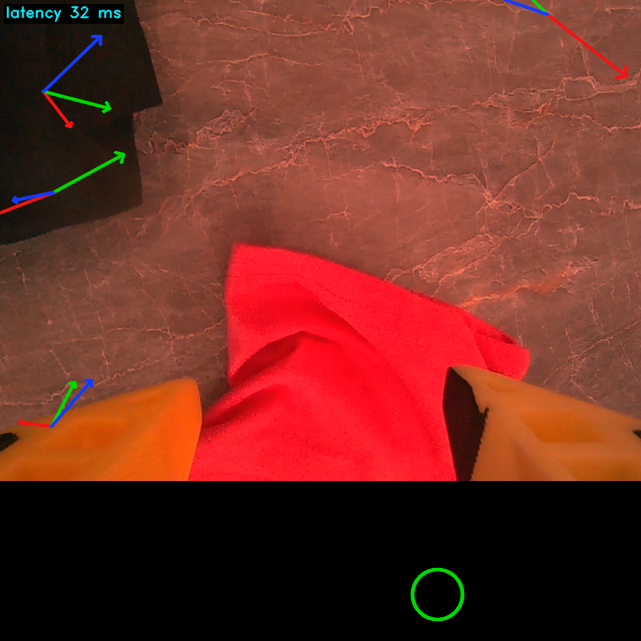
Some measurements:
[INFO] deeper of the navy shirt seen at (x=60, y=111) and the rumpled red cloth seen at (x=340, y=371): the rumpled red cloth
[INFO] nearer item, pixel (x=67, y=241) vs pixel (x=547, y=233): pixel (x=67, y=241)
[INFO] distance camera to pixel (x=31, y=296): 15.6 cm
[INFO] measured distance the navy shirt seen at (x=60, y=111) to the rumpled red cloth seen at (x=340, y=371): 13.9 cm
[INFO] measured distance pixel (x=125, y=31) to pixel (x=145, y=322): 11.0 cm
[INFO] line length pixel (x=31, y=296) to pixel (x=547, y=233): 23.7 cm
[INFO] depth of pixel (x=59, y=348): 16.0 cm
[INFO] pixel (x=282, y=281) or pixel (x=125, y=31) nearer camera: pixel (x=125, y=31)
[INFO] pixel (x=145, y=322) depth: 16.6 cm
